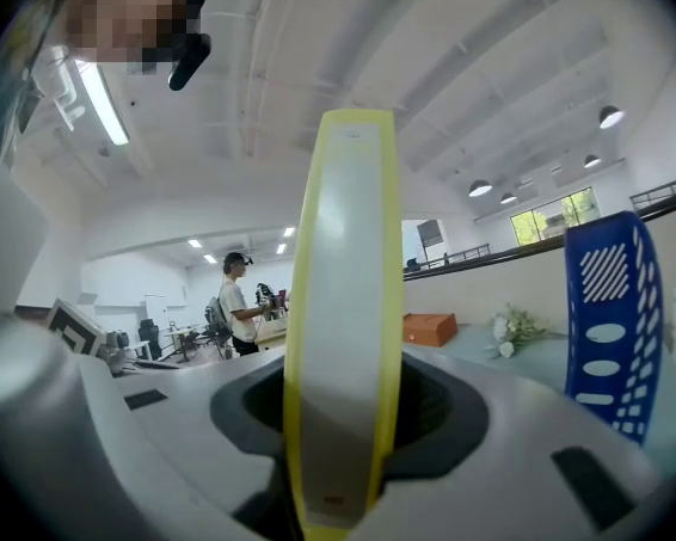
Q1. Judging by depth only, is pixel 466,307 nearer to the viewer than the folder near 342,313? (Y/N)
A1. N

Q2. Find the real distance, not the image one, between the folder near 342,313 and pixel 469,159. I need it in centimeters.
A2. 547.2 cm

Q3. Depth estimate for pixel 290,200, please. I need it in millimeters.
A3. 2926 mm

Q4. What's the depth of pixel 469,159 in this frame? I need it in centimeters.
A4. 339.3 cm

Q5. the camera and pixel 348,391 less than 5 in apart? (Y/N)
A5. Y

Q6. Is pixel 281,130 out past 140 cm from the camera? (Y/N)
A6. Y

